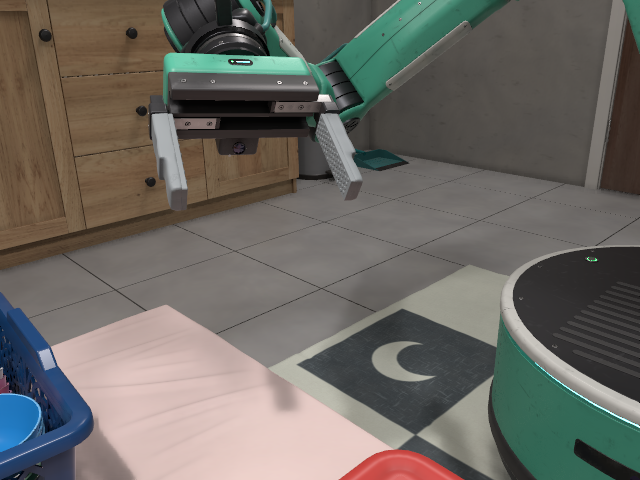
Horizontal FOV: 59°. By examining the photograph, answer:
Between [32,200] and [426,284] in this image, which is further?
[32,200]

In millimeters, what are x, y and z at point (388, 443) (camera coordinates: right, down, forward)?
(114, 340, 935)

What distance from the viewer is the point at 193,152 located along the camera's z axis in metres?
2.007

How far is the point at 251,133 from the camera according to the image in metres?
0.441

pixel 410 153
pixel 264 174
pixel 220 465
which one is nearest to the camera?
pixel 220 465

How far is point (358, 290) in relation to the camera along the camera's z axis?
150.6cm

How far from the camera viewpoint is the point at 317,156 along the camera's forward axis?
2593 millimetres

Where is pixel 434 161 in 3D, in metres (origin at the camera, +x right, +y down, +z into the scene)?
(0.605, -0.415, 2.957)

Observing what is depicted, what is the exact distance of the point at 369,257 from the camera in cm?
172.3

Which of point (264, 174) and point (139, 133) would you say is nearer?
point (139, 133)

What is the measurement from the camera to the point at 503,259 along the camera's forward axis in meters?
1.689

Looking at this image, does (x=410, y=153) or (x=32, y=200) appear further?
(x=410, y=153)

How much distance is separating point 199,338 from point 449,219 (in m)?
1.540

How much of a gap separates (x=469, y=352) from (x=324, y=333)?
1.067 ft

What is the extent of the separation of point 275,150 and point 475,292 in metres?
1.123

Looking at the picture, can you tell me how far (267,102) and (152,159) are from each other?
1.566 meters

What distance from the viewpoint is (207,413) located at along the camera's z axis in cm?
52.6

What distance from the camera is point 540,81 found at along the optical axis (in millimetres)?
2457

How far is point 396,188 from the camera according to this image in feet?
8.093

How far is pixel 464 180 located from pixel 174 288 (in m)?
1.542

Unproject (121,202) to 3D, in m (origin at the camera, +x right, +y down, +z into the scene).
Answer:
(-0.660, -0.125, 1.863)

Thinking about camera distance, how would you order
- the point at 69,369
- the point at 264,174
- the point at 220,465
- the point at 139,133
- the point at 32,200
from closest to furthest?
1. the point at 220,465
2. the point at 69,369
3. the point at 32,200
4. the point at 139,133
5. the point at 264,174

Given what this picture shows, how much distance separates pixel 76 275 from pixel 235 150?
1353mm
